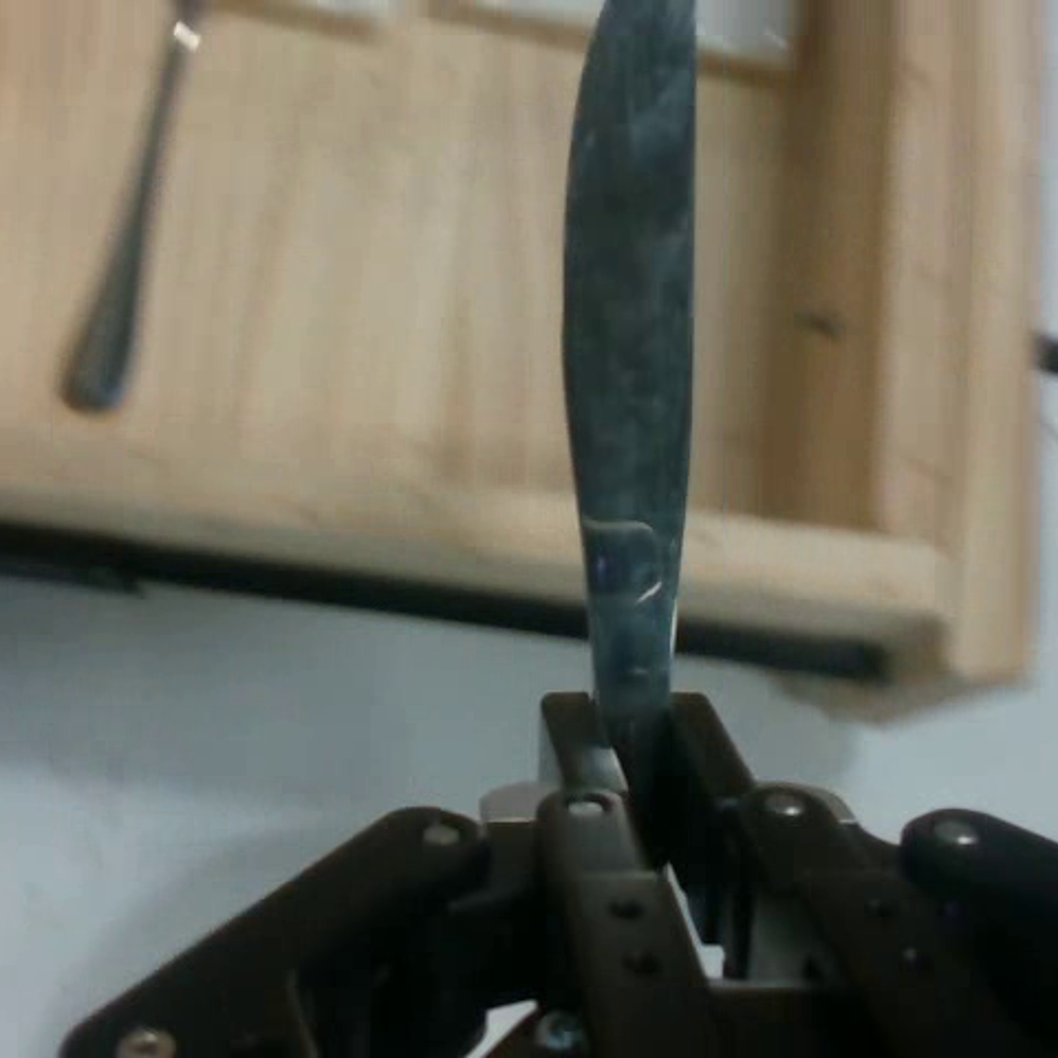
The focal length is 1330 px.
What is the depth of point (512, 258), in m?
0.414
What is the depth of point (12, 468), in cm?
28.7
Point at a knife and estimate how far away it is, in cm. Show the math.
Position in the image: (629, 373)
Edge pixels: (566, 416), (690, 417)
Apparent size = √((690 - 566)² + (417 - 416)²) = 124 px
Actual size ≈ 1.5 cm
Distance = focal length × actual size / apparent size = 1330 × 1.5 / 124 = 16.1 cm
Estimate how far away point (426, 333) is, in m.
0.409
